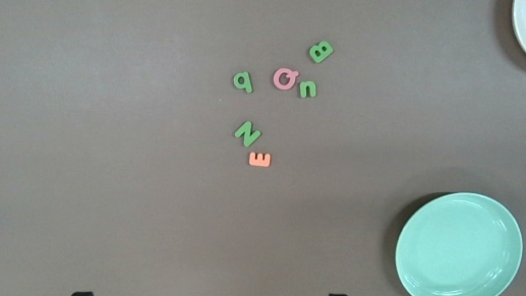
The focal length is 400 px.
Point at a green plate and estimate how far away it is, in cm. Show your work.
Position in the image: (459, 244)
Endpoints: (396, 252), (521, 252)
Span in pixels = 521 - 396 = 125 px
Actual span: about 19.7 cm
Distance from the camera = focal length * actual span / span in pixels = 400 * 19.7 / 125 = 63.0 cm
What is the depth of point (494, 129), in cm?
61.2
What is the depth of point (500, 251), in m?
0.637
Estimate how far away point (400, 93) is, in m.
0.607
